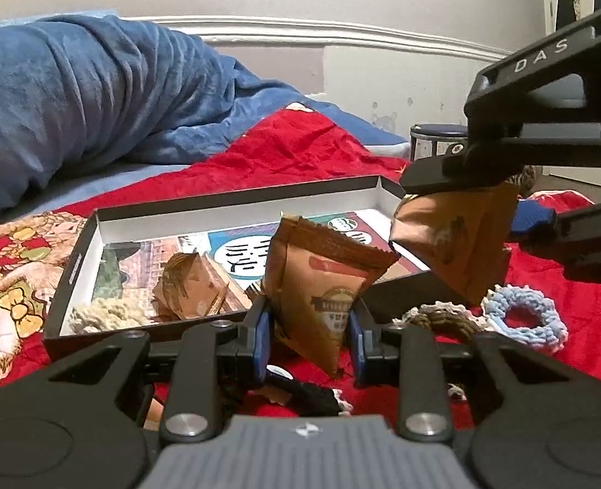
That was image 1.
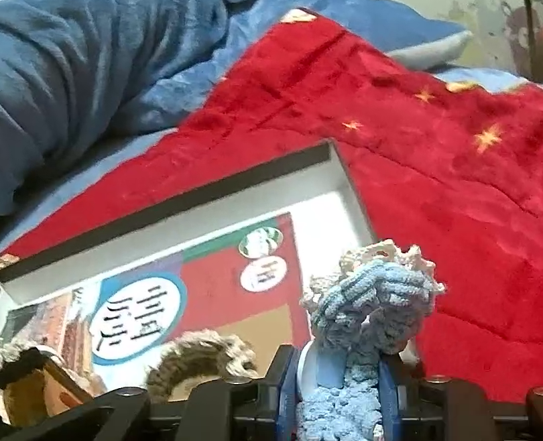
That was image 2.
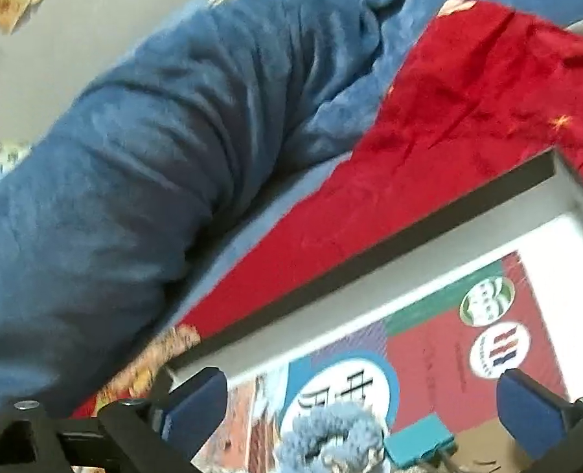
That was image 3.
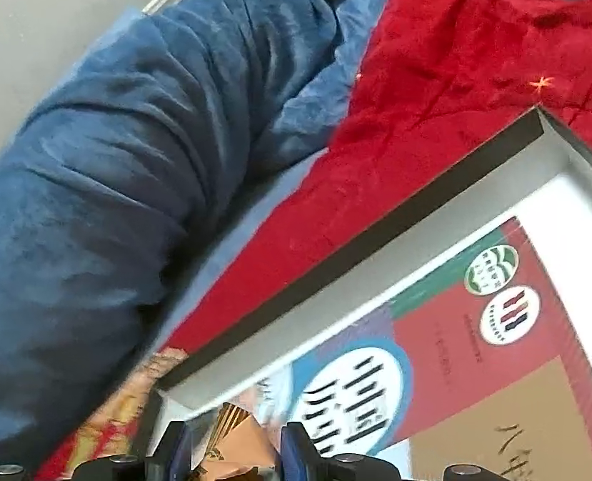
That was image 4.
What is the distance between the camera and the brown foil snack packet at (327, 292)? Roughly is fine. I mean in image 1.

127 mm

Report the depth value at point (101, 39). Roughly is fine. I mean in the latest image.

1006 mm

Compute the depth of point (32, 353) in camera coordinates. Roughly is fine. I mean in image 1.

239 mm

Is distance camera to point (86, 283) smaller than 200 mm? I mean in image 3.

no

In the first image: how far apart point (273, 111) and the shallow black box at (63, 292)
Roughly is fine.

663 mm

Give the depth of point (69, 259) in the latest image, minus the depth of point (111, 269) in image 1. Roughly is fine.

207 mm

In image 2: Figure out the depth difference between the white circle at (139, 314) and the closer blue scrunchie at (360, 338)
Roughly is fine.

213 mm

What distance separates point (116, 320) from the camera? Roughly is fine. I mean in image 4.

597 mm

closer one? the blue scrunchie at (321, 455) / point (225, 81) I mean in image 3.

the blue scrunchie at (321, 455)

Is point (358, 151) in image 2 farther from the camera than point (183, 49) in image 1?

no

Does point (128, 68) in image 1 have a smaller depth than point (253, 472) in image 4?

no

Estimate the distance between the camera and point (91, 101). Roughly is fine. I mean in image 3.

570 mm

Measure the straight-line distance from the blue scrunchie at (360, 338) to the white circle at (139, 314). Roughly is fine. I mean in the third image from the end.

243 mm

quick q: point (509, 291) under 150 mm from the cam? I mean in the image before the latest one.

no

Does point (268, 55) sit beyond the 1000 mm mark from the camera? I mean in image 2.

no

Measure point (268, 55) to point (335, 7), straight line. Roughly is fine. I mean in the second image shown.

140 mm

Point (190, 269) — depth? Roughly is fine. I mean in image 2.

348 mm

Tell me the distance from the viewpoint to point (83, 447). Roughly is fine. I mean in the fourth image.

480 mm

